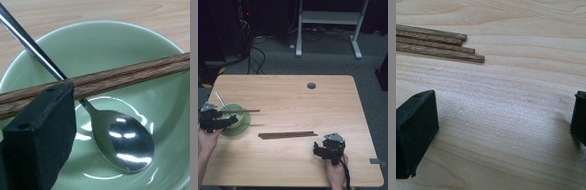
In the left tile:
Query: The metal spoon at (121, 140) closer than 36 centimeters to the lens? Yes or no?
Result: yes
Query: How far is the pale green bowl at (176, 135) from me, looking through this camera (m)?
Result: That's 0.161 meters.
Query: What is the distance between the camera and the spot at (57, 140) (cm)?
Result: About 8.2 centimeters.
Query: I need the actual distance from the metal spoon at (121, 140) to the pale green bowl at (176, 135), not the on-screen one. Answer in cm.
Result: Straight line: 3.9 centimeters.
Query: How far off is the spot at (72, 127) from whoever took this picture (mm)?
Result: Looks like 95 millimeters.
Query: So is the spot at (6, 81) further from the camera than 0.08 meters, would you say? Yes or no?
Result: yes
